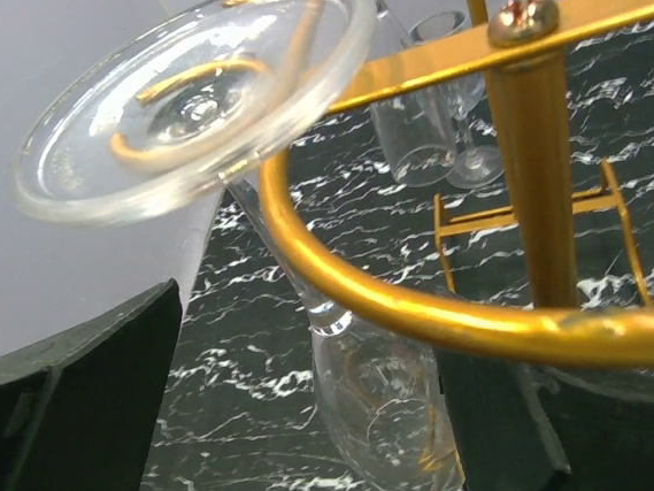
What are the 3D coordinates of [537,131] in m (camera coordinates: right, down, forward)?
(0.035, -0.019, 0.075)

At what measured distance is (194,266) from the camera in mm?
653

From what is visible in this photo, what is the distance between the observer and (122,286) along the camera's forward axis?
54.2cm

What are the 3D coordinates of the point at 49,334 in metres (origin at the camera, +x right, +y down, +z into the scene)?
(-0.282, 0.090, 0.443)

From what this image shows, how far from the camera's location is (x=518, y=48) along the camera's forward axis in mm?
64

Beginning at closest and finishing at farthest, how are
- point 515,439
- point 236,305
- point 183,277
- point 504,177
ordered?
point 515,439, point 504,177, point 236,305, point 183,277

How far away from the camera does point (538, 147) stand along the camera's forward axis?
0.078 metres

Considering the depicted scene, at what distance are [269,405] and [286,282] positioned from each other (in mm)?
154

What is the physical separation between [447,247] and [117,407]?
41.3 cm

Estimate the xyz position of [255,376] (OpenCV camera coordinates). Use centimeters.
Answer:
(-7.5, 13.8, 47.5)

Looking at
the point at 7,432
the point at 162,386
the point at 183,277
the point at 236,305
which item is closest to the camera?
the point at 7,432

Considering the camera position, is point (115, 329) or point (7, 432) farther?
point (115, 329)

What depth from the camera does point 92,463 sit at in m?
0.092

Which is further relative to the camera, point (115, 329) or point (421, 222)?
point (421, 222)

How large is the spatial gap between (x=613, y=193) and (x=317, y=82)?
0.388m

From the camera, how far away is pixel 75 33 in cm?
57.4

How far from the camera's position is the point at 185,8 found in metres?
0.759

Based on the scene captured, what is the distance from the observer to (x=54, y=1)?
554 millimetres

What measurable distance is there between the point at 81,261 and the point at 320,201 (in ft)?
1.013

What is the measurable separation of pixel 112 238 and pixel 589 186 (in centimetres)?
53.6

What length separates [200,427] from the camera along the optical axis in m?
0.462

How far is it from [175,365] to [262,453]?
18.3 centimetres

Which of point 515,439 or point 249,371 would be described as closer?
point 515,439
